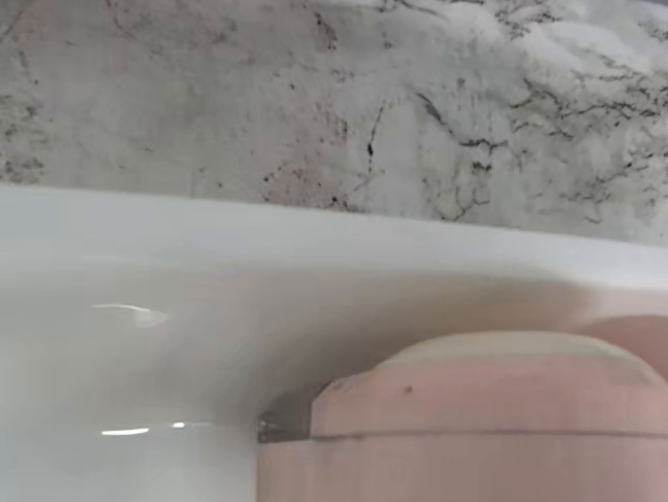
[request] Is it the spot at pixel [280, 91] or the spot at pixel [622, 6] that's closer to the camera?
[reply] spot at pixel [280, 91]
[request] I want to know how far the spot at pixel [540, 365] is from the camera. [centimeters] Number only.
[reply] 9.5
[request] For the log: distance between the spot at pixel [280, 91] and the spot at pixel [405, 23]? [centimeters] Number only.
[reply] 4.5
[request] Estimate the distance that separates the spot at pixel [340, 140] and the spot at pixel [540, 365]. [centimeters] Number only.
[reply] 11.0
[request] How far does the spot at pixel [493, 199] lie from the point of view of this shot? [centimeters] Number only.
[reply] 20.9
[request] Range to the spot at pixel [405, 23]? [centimeters] Number only.
[reply] 21.0
[request] Find the depth of the spot at pixel [340, 140]. [centimeters] Number only.
[reply] 19.3
[request] Calculate the distance from the spot at pixel [388, 99] to the spot at pixel [622, 6]. [centimeters] Number only.
[reply] 10.4
